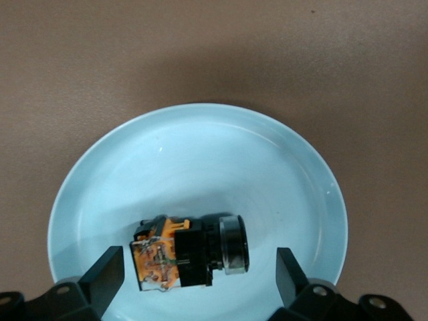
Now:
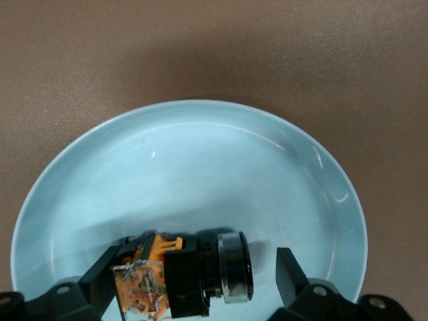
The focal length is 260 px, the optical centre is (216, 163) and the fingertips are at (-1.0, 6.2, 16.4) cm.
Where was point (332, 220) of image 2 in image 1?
[319, 208]
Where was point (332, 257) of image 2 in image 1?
[319, 240]
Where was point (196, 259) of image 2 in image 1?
[201, 237]
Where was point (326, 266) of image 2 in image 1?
[313, 248]
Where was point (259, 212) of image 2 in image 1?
[255, 199]
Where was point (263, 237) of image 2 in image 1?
[259, 220]
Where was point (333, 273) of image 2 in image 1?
[320, 254]
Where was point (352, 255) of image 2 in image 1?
[335, 238]
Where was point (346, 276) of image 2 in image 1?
[330, 257]
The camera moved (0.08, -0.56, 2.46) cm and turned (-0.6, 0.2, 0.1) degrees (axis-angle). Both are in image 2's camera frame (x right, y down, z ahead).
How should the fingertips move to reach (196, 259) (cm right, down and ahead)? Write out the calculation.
In image 1: (201, 237)
Lens distortion: small
With the camera's turn undone = (201, 237) rotated by (0.6, -0.2, -0.1) degrees = (200, 234)
Shift in y = 234 - 259 = -25 px
Pixels from centre = 234 - 163 = 71 px
Depth = (focal length · move down - pixels from centre · move ahead) / shift = (260 · (-0.56) - 71 · 2.46) / (-25) = (-145.6 - 174.66) / (-25) = -320.26 / (-25) = 12.8 cm
Right of the camera = (x - centre x) · depth / focal length = (196 - 216) · 12.8 / 260 = -1.0 cm
Down from the camera = (y - centre y) · depth / focal length = (259 - 163) · 12.8 / 260 = 4.7 cm
Offset = (right, down, depth) - fingertips = (-1.0, 4.7, 12.8) - (-1.0, 6.2, 16.4) = (0.0, -1.5, -3.6) cm
Between the fingers? maybe
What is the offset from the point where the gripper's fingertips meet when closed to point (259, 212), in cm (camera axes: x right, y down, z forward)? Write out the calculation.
In image 1: (255, 199)
Lens distortion: small
With the camera's turn undone = (255, 199) rotated by (0.6, -0.2, -0.1) degrees = (254, 196)
Shift in y = 196 - 212 = -16 px
Pixels from centre = 196 - 163 = 33 px
Depth = (focal length · move down - pixels from centre · move ahead) / shift = (260 · (-0.56) - 33 · 2.46) / (-16) = (-145.6 - 81.18) / (-16) = -226.78 / (-16) = 14.2 cm
Right of the camera = (x - centre x) · depth / focal length = (259 - 216) · 14.2 / 260 = 2.3 cm
Down from the camera = (y - centre y) · depth / focal length = (212 - 163) · 14.2 / 260 = 2.7 cm
Offset = (right, down, depth) - fingertips = (2.3, 2.7, 14.2) - (-1.0, 6.2, 16.4) = (3.3, -3.5, -2.2) cm
Between the fingers? no
